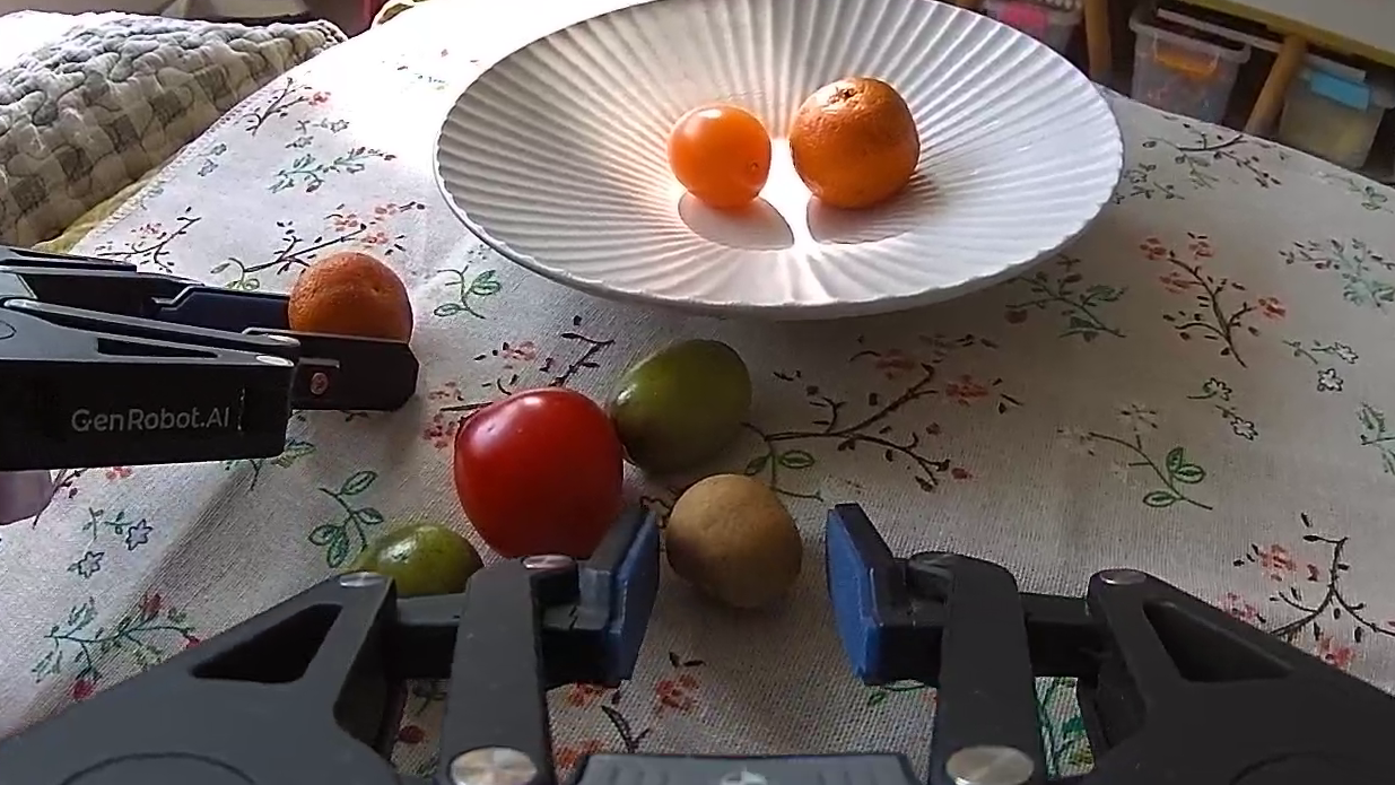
[request] In the camera image, which way should you not move to go from the red tomato @ (535, 465) toward the tangerine @ (856, 149), left or right?
A) right
B) left
[reply] B
[request] If this photo were mirrored horizontally, which would appear on the left, the red tomato @ (535, 465) or the tangerine @ (856, 149)?
A) the tangerine
B) the red tomato
[reply] A
